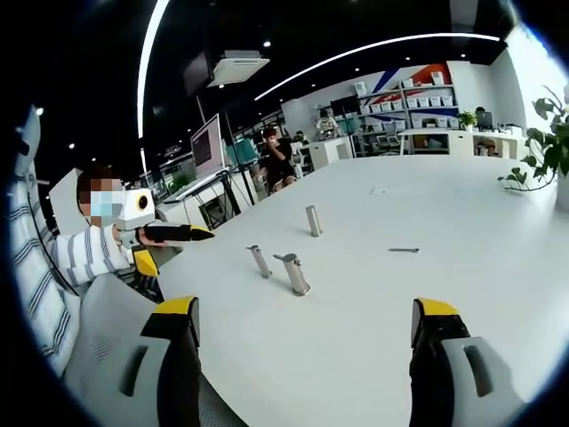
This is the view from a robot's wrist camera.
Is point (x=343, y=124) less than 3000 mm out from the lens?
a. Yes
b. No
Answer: b
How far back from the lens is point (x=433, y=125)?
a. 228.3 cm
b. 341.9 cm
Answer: b
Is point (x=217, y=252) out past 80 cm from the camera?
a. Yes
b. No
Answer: b
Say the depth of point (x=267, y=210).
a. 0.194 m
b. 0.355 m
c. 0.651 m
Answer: c
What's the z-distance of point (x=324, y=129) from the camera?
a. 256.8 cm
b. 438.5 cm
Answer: b
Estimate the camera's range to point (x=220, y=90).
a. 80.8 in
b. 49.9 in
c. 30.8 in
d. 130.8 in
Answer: d
